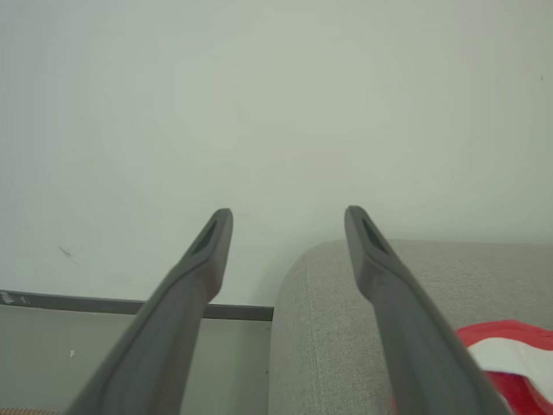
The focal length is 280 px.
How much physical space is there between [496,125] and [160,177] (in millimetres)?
542

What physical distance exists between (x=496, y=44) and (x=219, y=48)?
0.373m

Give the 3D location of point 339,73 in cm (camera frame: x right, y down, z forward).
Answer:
(8.9, -18.8, 39.9)

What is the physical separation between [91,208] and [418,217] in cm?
60.2

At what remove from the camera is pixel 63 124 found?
0.449 m

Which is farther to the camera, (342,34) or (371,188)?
(371,188)

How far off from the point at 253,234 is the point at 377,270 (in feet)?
1.553

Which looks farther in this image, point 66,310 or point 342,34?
point 66,310

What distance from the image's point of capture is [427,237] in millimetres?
536

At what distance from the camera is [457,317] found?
0.277 m

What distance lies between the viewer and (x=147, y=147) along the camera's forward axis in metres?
0.465

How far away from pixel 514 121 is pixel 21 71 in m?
0.744

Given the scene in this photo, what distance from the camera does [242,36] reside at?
1.248 ft

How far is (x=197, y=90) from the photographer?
41.8 cm

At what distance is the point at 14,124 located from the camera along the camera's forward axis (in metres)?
0.450

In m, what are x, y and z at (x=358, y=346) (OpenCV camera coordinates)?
(0.076, 0.128, 0.263)

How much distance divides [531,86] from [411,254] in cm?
29.9

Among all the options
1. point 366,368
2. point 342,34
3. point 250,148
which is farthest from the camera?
point 250,148

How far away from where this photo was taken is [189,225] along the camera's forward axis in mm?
540

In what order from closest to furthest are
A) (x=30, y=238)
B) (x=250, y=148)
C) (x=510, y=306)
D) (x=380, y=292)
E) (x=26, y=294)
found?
(x=380, y=292) < (x=510, y=306) < (x=250, y=148) < (x=30, y=238) < (x=26, y=294)

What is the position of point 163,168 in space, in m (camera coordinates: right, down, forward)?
(-0.190, -0.067, 0.482)

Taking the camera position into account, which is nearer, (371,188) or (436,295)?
(436,295)

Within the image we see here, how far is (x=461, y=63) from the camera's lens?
0.385 m
